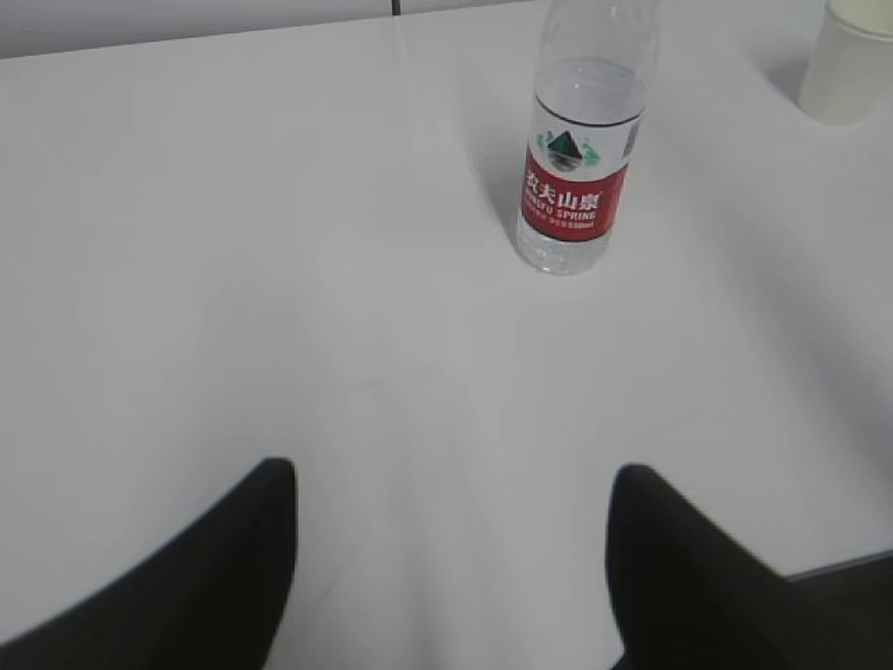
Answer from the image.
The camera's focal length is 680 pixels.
Prompt: How much more must the gripper move forward for its fingers to be level with the bottle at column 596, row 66?
(a) 10.1 in
(b) 6.5 in
Response: (a)

Prompt: Work out how much the end effector should move sideways and vertically to point at the bottle.
(a) 2.7 in to the left, 2.5 in down
(b) 2.7 in to the right, 2.5 in up
(c) 2.7 in to the right, 2.5 in down
(d) 2.7 in to the left, 2.5 in up
Response: (b)

